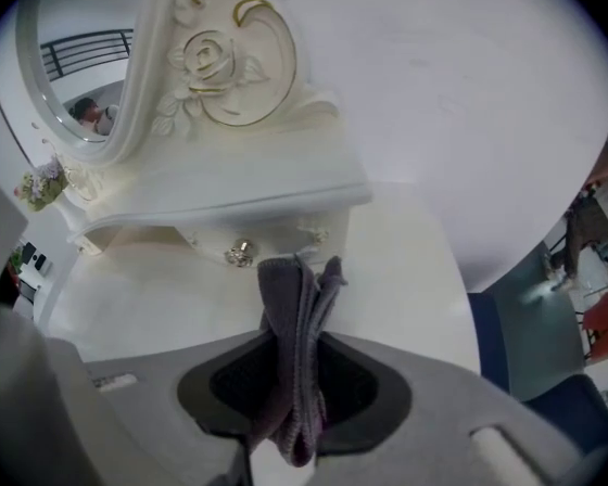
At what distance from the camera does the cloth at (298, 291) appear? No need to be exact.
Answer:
98mm.
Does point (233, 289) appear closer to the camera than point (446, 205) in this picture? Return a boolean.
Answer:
True
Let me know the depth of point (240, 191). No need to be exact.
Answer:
102mm.
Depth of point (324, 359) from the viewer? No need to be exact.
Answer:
81mm.
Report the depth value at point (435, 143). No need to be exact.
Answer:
154mm.
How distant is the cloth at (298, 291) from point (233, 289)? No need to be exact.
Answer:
93mm.
